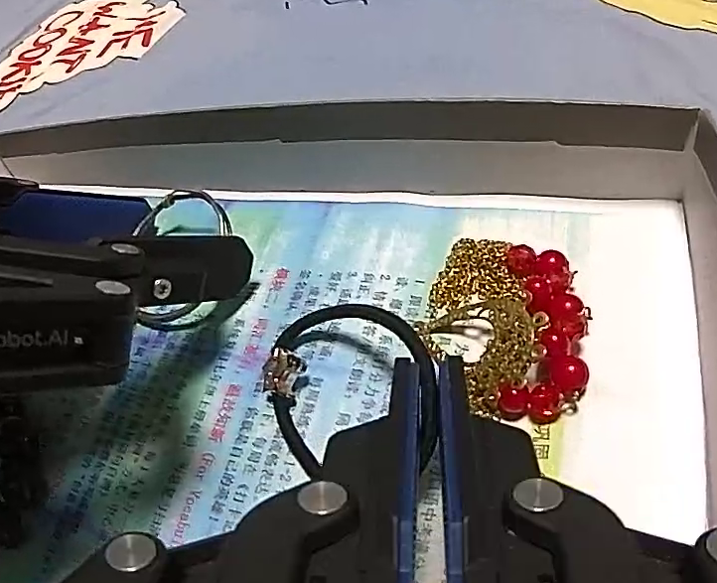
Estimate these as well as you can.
point [486, 171] or point [565, 297] nearer to camera point [565, 297]
Can you estimate how far point [545, 383] is from point [575, 149]? Round it. 0.07 meters
Work out how far point [575, 149] is from the camera's viewpoint. Round it. 0.17 meters
Under 0.2 meters from the camera, point [664, 215]? yep
How far into the scene is point [381, 475], counting from the camera? Round it. 0.09 meters
Which is at a greater distance from the camera, point [545, 383] or point [114, 10]? point [114, 10]
What distance is there between point [664, 215] and point [381, 475]? Round it. 0.13 meters
